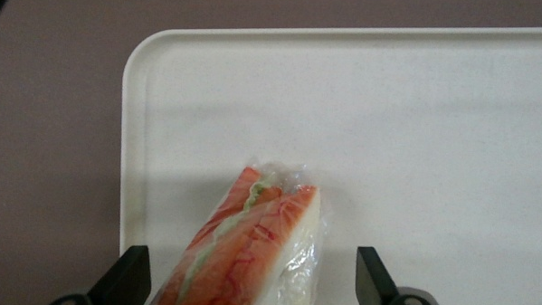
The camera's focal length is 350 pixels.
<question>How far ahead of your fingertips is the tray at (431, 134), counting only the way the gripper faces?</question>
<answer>~0.064 metres</answer>
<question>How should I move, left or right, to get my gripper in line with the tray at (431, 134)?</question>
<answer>right</answer>
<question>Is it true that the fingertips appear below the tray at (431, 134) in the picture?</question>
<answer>yes</answer>
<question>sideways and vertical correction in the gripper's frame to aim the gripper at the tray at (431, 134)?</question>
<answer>0.106 metres to the right, 0.046 metres up</answer>
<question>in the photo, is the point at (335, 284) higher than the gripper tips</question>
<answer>no</answer>
